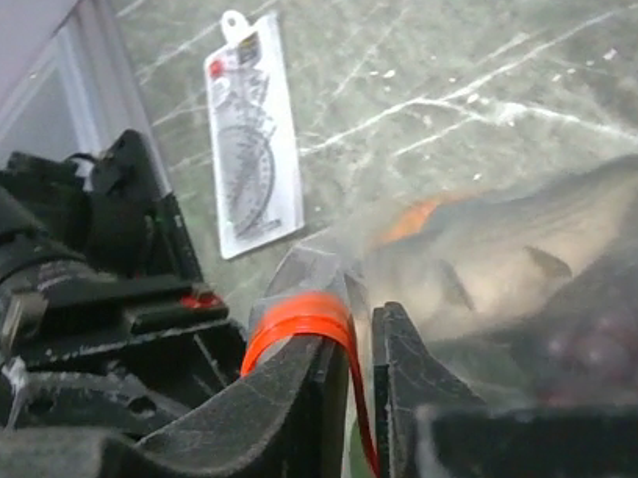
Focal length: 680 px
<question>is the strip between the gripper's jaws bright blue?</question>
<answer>no, that strip is bright orange.</answer>
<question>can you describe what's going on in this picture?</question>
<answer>a black gripper is reaching over a grey-green marbled surface and has hold of some clear plastic with a colored strip. a see-through bag with what looks like a fish on it is on the right, and a flat white package with a round dial-like shape lies near the top. part of a pale frame shows at the upper left.</answer>
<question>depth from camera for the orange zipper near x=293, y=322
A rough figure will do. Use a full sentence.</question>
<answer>The camera is separated from the orange zipper near x=293, y=322 by 13 cm.</answer>
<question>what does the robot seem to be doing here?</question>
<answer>it seems to be gripping the edge of a clear plastic bag, maybe to open or move it.</answer>
